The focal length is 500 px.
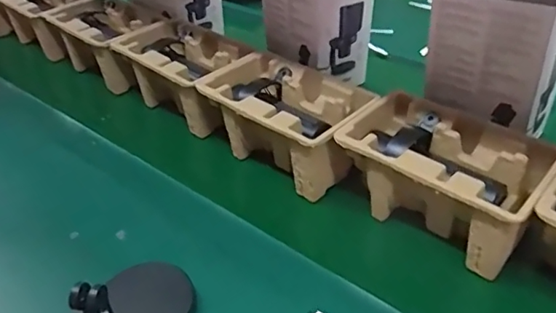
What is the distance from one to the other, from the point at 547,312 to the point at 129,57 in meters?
0.68

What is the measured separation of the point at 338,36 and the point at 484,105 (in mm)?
261

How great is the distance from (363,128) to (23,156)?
1.724 ft

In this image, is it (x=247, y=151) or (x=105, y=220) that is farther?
(x=247, y=151)

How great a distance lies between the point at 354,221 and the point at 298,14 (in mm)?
361

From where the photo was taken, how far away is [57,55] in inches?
40.58

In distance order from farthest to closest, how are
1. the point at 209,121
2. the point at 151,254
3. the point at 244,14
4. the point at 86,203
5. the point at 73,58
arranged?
the point at 244,14 → the point at 73,58 → the point at 209,121 → the point at 86,203 → the point at 151,254

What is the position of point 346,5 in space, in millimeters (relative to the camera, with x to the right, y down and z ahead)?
(110, -246, 786)

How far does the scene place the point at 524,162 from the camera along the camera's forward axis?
0.55 m

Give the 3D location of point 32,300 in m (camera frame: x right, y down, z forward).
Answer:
(-0.277, 0.160, 0.583)

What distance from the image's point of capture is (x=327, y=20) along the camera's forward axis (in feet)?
2.57

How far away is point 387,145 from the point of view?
0.59 metres

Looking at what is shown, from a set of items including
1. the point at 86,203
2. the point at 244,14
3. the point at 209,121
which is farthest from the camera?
the point at 244,14

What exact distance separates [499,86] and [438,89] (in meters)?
0.08

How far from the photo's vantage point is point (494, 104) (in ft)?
2.17

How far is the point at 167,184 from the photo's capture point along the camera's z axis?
687 mm

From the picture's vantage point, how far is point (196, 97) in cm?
72.5

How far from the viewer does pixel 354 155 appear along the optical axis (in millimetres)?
589

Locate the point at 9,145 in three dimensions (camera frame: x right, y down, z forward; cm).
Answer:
(-42.6, -1.9, 80.0)

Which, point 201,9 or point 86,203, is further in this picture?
point 201,9

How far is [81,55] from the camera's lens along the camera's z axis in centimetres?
93.8

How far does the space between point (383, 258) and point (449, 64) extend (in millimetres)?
276

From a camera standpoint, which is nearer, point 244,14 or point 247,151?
point 247,151
